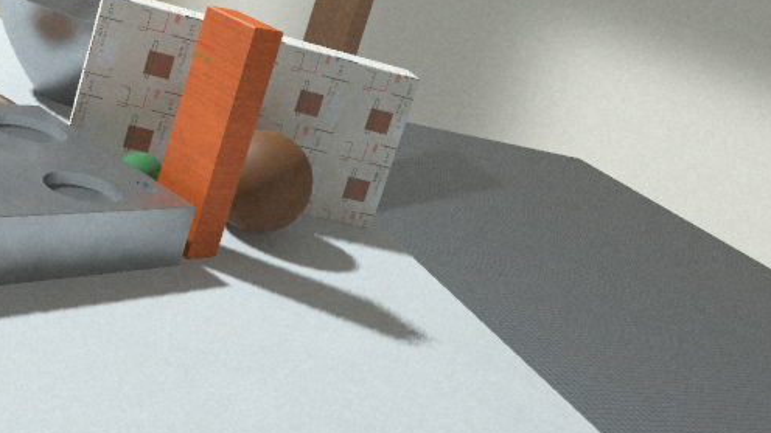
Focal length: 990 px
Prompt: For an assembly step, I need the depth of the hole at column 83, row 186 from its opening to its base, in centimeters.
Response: 0.7 cm.

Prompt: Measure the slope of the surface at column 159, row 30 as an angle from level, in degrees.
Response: 90 deg.

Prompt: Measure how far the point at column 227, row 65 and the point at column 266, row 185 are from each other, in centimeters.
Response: 9.2 cm.

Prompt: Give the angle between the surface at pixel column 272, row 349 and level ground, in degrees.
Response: 0 deg.

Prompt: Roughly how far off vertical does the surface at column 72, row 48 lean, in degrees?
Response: 26 deg.

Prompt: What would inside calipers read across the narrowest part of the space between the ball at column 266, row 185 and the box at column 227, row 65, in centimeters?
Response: 2.3 cm.

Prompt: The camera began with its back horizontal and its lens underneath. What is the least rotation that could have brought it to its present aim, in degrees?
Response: 74 deg.

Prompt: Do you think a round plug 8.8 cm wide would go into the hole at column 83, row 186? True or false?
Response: False.

